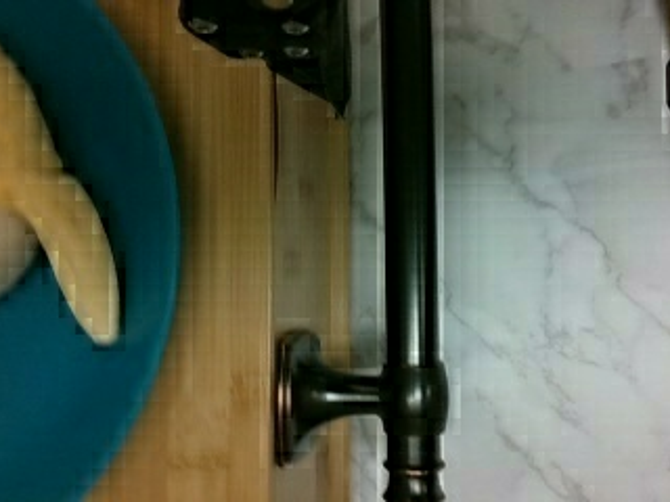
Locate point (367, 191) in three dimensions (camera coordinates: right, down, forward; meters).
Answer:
(0.018, -0.033, 0.352)

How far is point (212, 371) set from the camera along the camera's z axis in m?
0.228

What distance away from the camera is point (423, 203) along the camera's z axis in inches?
10.04

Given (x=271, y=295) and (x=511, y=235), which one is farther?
(x=511, y=235)

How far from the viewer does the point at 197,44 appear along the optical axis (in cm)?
23.3

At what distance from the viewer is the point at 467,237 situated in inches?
13.31

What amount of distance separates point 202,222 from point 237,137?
3.3cm

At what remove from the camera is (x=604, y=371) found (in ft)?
1.045

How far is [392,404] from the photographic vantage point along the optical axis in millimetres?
251

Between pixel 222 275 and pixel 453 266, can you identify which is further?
pixel 453 266

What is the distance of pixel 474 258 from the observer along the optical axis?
0.337 m

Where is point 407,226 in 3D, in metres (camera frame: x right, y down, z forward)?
(0.029, -0.010, 0.255)

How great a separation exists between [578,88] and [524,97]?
28 mm

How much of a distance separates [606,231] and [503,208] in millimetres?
53

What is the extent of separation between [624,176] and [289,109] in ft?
0.571

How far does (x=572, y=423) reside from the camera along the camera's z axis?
32.1 centimetres

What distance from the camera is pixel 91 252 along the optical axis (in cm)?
21.6

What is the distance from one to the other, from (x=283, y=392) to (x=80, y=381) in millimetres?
70

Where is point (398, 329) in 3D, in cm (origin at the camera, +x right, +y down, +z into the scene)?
(2.5, 3.1, 25.3)

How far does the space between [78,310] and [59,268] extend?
0.58 inches
